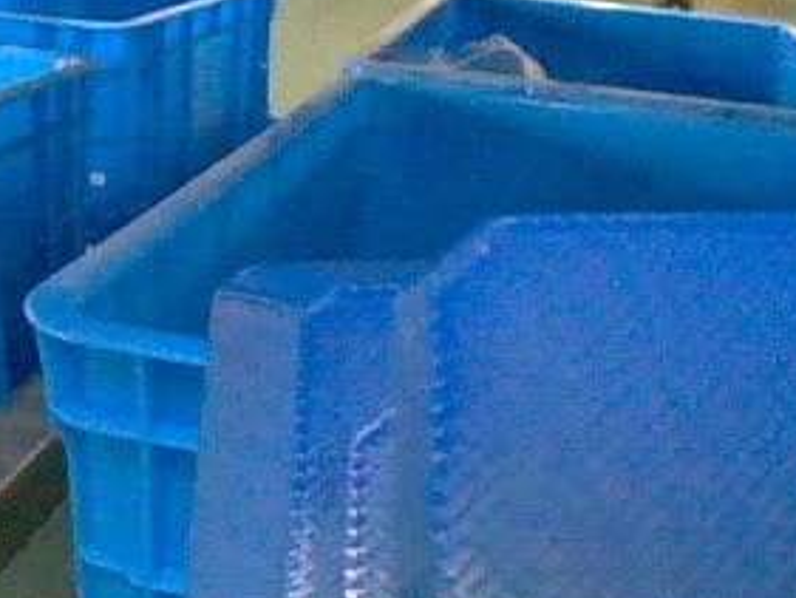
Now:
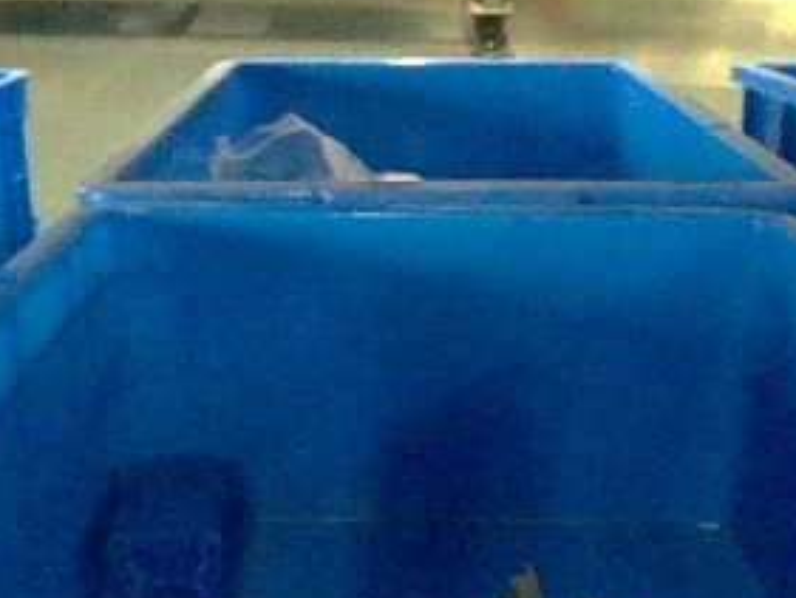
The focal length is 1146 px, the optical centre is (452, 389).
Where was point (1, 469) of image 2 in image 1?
[292, 234]
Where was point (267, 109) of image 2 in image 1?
[478, 29]
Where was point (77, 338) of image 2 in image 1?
[340, 165]
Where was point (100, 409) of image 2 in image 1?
[344, 223]
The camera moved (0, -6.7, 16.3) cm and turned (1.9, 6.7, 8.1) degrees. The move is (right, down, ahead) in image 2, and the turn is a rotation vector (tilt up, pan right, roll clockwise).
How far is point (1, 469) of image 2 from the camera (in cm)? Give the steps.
In image 1: (292, 234)
Lens distortion: small
Corrected for the turn = (292, 234) rotated by (-1.9, -6.7, -8.1) degrees = (136, 303)
Disparity in y = 303 - 469 = -166 px
Pixels from centre = 303 - 389 = -86 px
Depth = (focal length · move down - pixels from centre · move ahead) / disparity = (1146 · (-6.7) - (-86) · 16.3) / (-166) = (-7678.2 - (-1401.8)) / (-166) = -6276.4 / (-166) = 37.8 cm
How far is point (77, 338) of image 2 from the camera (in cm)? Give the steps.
In image 1: (340, 165)
Lens distortion: small
Corrected for the turn = (340, 165) rotated by (-1.9, -6.7, -8.1) degrees = (176, 228)
Disparity in y = 228 - 338 = -110 px
Pixels from centre = 228 - 389 = -161 px
Depth = (focal length · move down - pixels from centre · move ahead) / disparity = (1146 · (-6.7) - (-161) · 16.3) / (-110) = (-7678.2 - (-2624.3)) / (-110) = -5053.9 / (-110) = 45.9 cm
